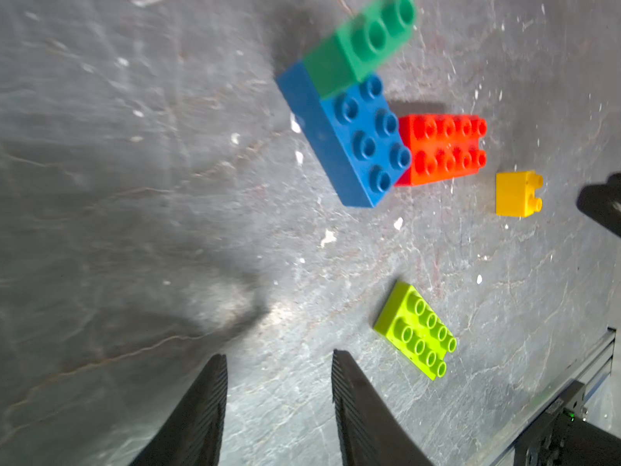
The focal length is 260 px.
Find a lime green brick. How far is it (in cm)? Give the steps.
Position in the image: (373, 34)
Opposite edges: (344, 24), (379, 65)
Size in the image = √((379 - 344)² + (65 - 24)²) = 54 px
Physical size ≈ 1.5 cm
Depth = focal length · physical size / size in the image = 260 · 1.5 / 54 = 7.2 cm
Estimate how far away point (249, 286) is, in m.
0.11
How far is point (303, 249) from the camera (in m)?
0.12
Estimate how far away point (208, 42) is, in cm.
9.3
